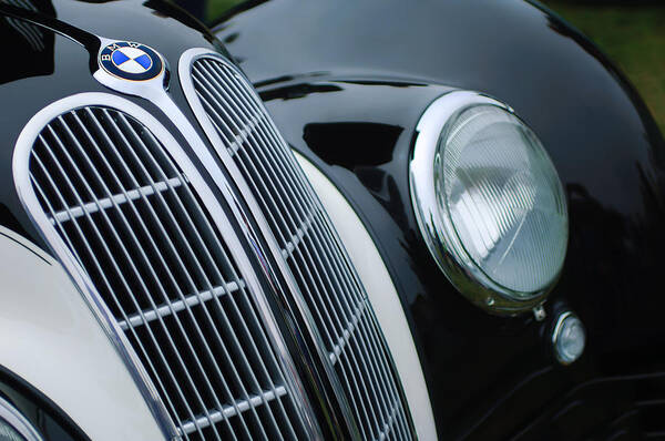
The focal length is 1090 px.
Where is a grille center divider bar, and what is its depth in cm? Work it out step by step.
Pixel: (274, 254)
Endpoints: (161, 78), (354, 437)
Span in the image = √((354 − 161)² + (437 − 78)²) = 408 px
Actual span ≈ 37.4 cm
Distance = focal length × actual span ÷ span in the image = 1090 × 37.4 ÷ 408 = 99.9 cm
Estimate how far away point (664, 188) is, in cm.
131.6
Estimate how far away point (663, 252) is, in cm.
128.7
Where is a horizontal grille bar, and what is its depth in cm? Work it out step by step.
Pixel: (113, 201)
Endpoints: (50, 219), (180, 181)
Span in the image = √((180 − 50)² + (219 − 181)²) = 135 px
Actual span ≈ 11.6 cm
Distance = focal length × actual span ÷ span in the image = 1090 × 11.6 ÷ 135 = 93.7 cm
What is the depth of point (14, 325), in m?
0.910
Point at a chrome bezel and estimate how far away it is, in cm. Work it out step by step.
Pixel: (442, 222)
Endpoints: (427, 109), (487, 310)
Span in the image = √((487 − 427)² + (310 − 109)²) = 210 px
Actual span ≈ 22.5 cm
Distance = focal length × actual span ÷ span in the image = 1090 × 22.5 ÷ 210 = 116.8 cm
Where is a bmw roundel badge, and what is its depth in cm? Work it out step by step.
Pixel: (131, 61)
Endpoints: (100, 54), (163, 67)
Span in the image = √((163 − 100)² + (67 − 54)²) = 64 px
Actual span ≈ 5.9 cm
Distance = focal length × actual span ÷ span in the image = 1090 × 5.9 ÷ 64 = 100.5 cm
